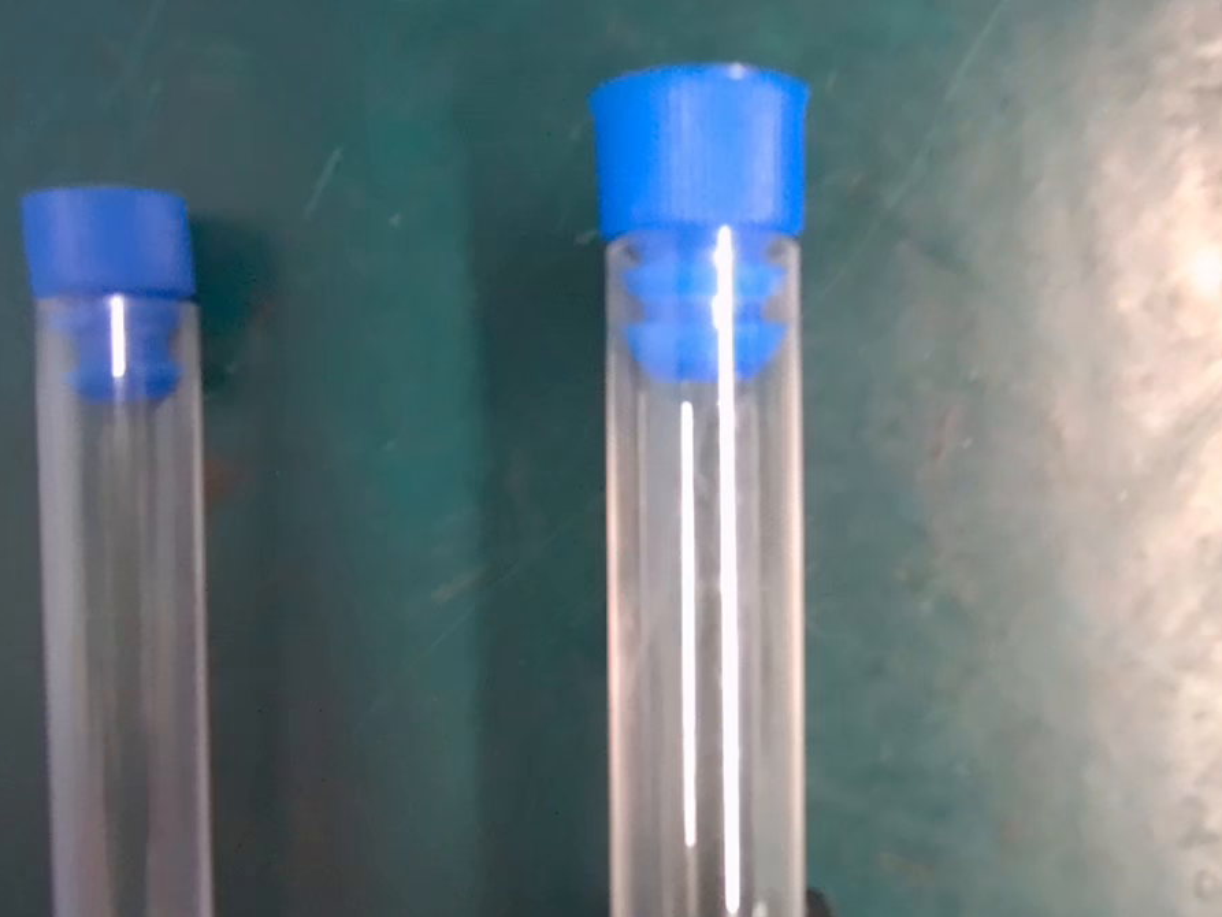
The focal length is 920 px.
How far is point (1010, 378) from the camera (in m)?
0.099
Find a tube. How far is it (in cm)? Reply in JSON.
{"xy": [100, 234], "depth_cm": 9.3}
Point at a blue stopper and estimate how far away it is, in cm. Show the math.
Pixel: (702, 132)
Endpoints: (598, 154), (803, 149)
Apparent span = √((803 - 598)² + (154 - 149)²) = 205 px
Actual span ≈ 1.6 cm
Depth = focal length × actual span / apparent span = 920 × 1.6 / 205 = 7.2 cm
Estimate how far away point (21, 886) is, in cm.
10.7
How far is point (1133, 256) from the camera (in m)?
0.099
